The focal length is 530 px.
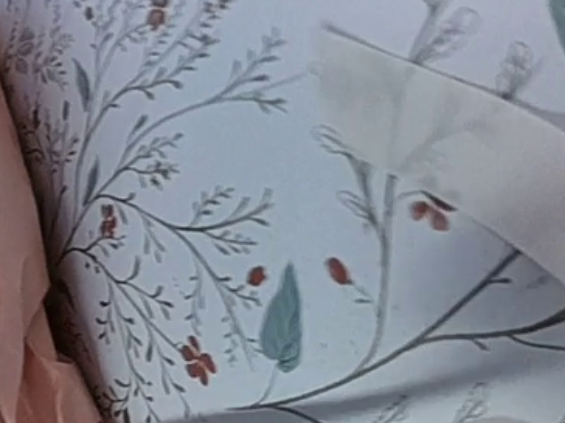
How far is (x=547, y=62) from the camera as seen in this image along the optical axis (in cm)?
9.1

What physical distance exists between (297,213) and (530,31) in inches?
2.97

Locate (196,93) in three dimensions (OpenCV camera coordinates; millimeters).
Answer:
(-28, -38, 169)

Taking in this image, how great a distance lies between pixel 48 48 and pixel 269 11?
0.177 m

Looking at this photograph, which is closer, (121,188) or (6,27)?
(121,188)

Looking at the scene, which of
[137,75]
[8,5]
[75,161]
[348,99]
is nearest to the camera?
[348,99]

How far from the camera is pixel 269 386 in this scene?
0.157 metres

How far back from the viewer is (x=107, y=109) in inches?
8.41

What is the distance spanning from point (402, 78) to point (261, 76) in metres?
0.047

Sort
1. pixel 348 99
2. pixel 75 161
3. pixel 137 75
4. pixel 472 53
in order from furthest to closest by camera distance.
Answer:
1. pixel 75 161
2. pixel 137 75
3. pixel 348 99
4. pixel 472 53

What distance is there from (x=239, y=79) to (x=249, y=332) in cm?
7.7

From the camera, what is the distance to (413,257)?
0.118 m

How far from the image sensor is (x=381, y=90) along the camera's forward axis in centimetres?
12.0

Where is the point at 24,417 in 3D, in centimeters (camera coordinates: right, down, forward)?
(-11.8, 9.4, 20.9)

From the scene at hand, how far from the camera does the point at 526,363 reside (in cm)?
10.0

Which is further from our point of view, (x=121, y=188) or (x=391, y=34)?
(x=121, y=188)

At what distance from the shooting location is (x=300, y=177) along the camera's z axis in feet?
0.459

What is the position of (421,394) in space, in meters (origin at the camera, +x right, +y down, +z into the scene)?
(0.033, 0.044, 0.119)

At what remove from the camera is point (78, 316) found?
256 millimetres

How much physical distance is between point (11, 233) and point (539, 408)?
224 millimetres

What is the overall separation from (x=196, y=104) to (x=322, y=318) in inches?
3.17

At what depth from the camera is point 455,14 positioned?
104 mm

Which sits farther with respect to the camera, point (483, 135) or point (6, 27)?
point (6, 27)
